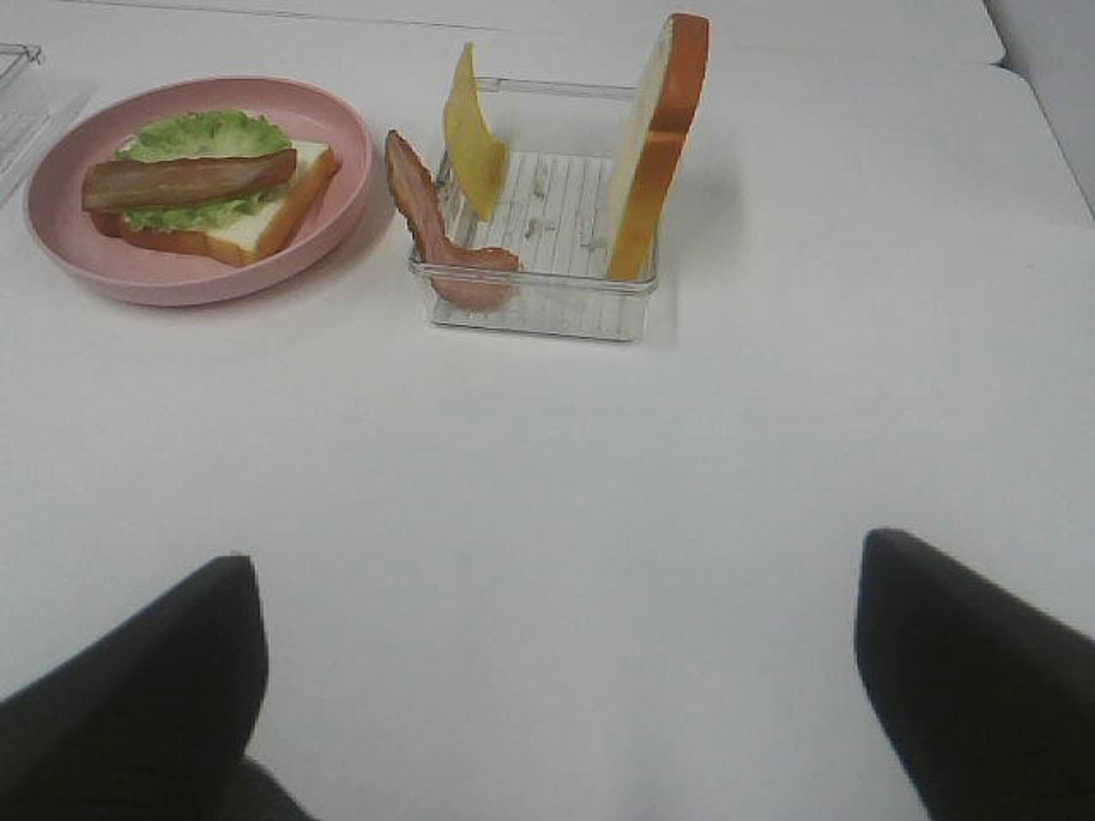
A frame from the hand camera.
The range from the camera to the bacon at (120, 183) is 51.6 cm.
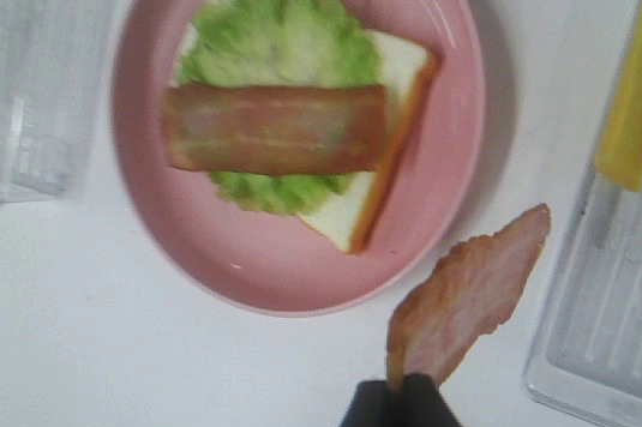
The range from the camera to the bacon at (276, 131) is 30.0 cm.
